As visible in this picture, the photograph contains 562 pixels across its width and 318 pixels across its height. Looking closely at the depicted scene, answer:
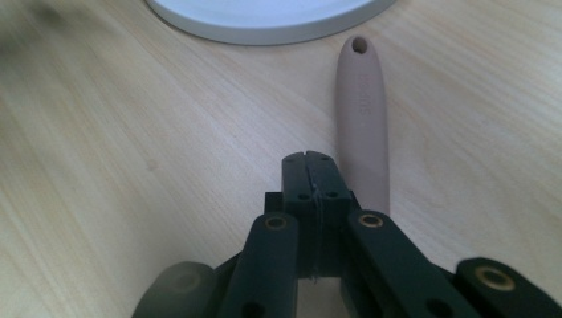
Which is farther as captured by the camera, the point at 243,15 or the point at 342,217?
the point at 243,15

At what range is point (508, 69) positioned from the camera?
14.6cm

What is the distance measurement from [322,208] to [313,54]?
0.111 meters

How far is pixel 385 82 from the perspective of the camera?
150 mm

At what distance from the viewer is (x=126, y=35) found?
0.598 feet

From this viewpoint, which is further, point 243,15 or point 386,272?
point 243,15

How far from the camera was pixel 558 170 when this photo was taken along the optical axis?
12.5 centimetres

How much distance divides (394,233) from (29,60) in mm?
233

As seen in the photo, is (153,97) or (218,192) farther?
(153,97)

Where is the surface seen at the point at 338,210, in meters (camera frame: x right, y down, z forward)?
(0.015, 0.014, 0.077)

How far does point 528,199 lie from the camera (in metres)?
0.121

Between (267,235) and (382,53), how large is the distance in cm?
13.2

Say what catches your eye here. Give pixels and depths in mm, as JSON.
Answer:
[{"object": "pale wooden handle", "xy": [361, 113], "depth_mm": 131}]

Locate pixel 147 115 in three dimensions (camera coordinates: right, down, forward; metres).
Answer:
(-0.072, -0.023, 0.156)

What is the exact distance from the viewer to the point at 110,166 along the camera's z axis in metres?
0.146

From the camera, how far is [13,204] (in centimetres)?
14.3

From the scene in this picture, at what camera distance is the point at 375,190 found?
9.8 cm

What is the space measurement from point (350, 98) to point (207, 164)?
0.076 m
